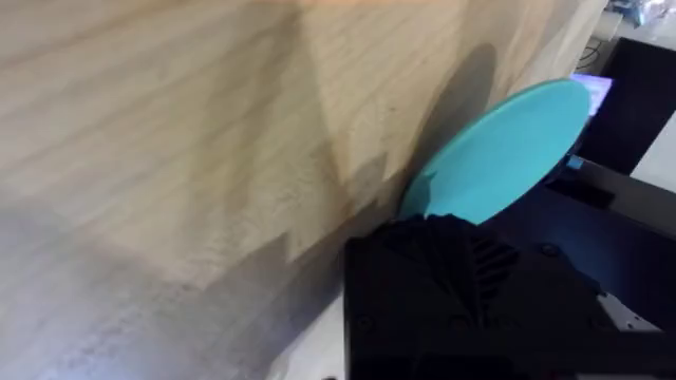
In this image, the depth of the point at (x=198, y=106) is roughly 0.07 metres.
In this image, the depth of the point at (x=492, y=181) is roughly 0.21 metres.
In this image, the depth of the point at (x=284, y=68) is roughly 0.08 metres.
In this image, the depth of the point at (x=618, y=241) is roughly 1.70 metres.
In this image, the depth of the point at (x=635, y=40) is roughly 1.81 metres.
